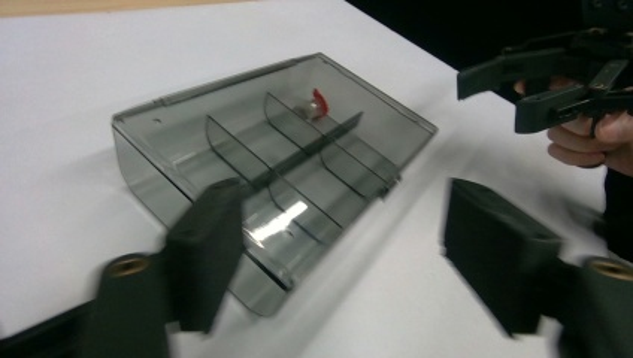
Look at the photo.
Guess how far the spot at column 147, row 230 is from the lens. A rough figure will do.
180 mm
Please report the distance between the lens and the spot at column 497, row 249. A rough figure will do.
73 mm
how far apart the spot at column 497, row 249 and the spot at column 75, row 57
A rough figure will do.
316 mm
